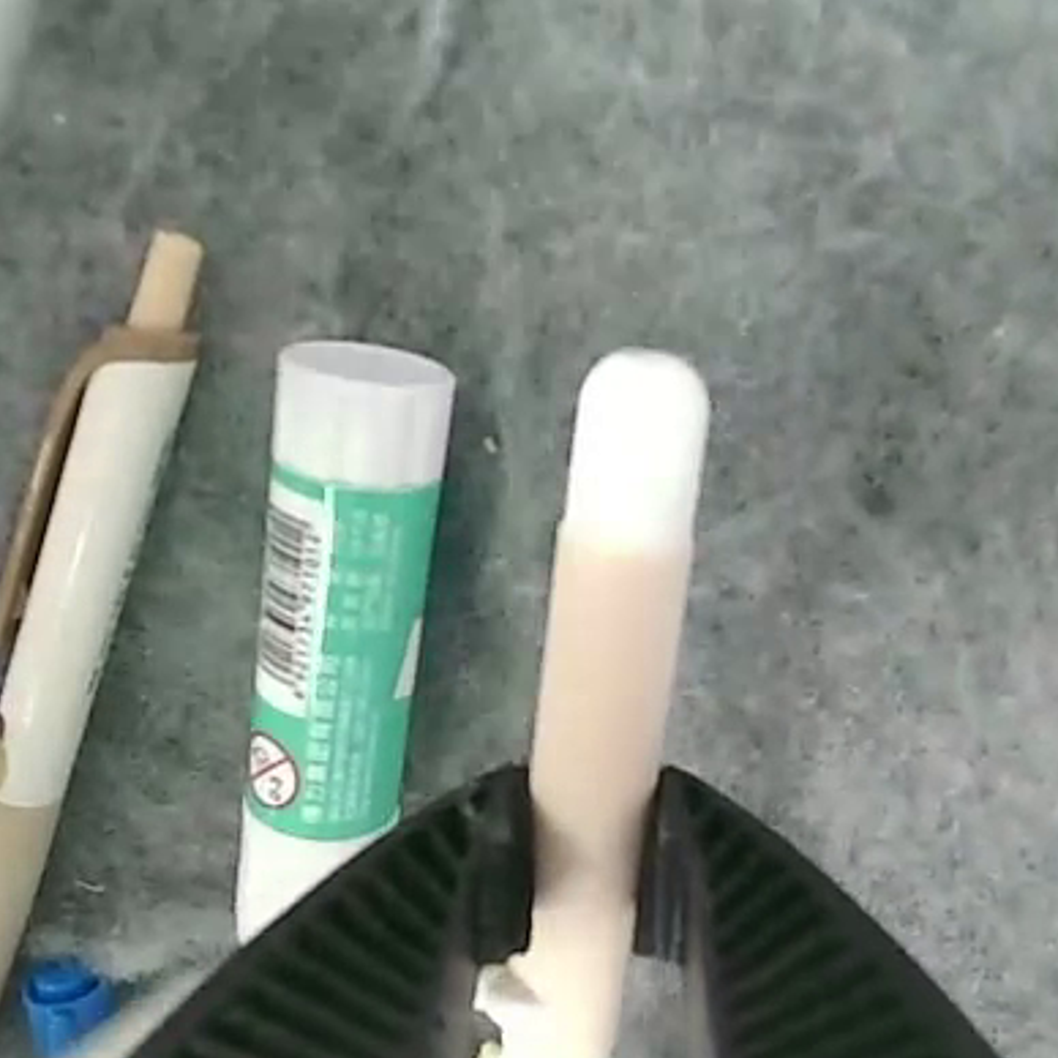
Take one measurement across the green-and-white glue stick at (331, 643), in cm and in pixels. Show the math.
True span ≈ 1.9 cm
Endpoints: (258, 638), (418, 650)
Span in pixels = √((418 - 258)² + (650 - 638)²) = 160 px
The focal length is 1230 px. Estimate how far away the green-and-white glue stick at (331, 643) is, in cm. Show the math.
Depth = focal length · true span / span in pixels = 1230 · 1.9 / 160 = 14.6 cm
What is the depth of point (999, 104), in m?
0.140
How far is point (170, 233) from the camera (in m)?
0.144
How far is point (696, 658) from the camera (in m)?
0.165
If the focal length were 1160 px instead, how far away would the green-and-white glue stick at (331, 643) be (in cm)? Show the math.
Depth = focal length · true span / span in pixels = 1160 · 1.9 / 160 = 13.8 cm
